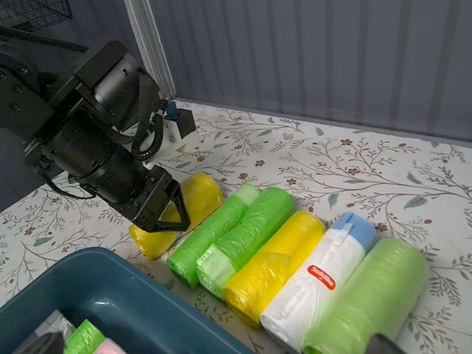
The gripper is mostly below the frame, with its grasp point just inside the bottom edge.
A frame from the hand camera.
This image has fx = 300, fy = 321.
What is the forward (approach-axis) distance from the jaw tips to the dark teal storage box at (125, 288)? About 18.1 centimeters.
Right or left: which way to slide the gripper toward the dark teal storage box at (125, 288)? Left.
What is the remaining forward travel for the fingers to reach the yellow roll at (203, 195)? About 30.8 centimeters.
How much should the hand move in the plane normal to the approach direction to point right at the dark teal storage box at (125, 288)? 10.0 centimeters to the left / 15.6 centimeters down.
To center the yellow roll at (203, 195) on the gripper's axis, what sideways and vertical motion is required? 2.2 centimeters to the left / 12.1 centimeters down.
